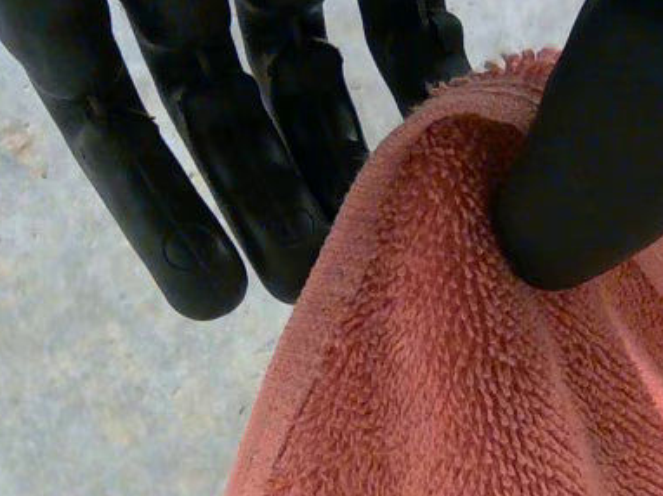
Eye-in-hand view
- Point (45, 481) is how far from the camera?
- about 60.3 centimetres
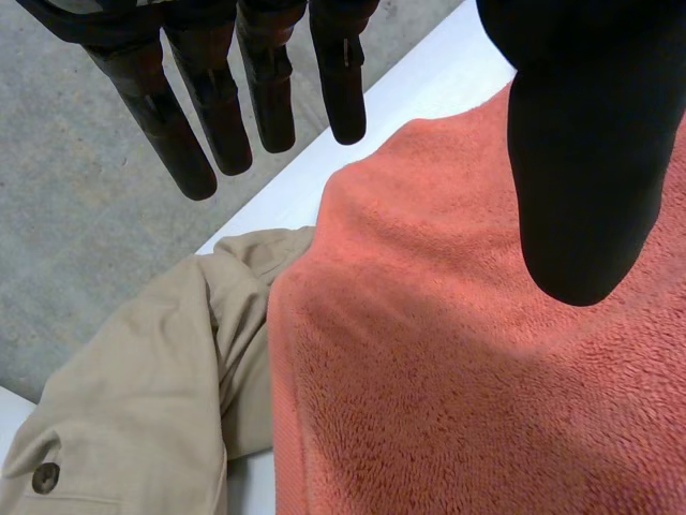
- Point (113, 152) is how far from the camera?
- about 53.5 centimetres
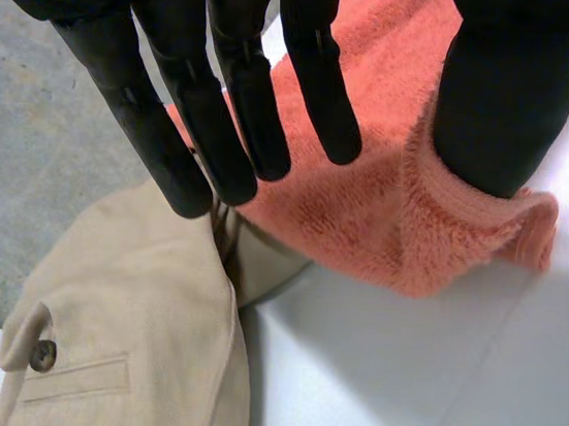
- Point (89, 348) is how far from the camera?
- about 18.6 centimetres
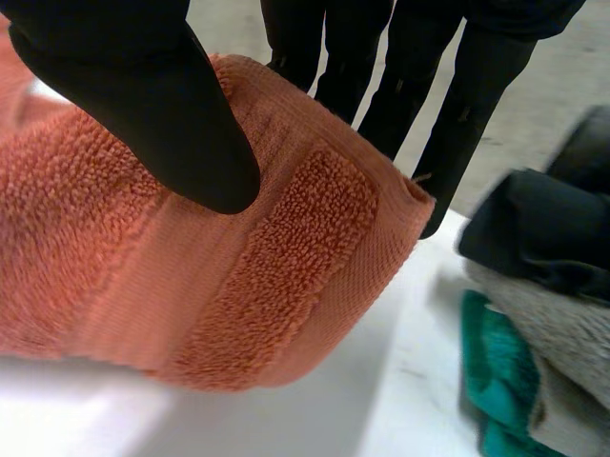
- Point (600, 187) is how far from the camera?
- about 18.4 centimetres
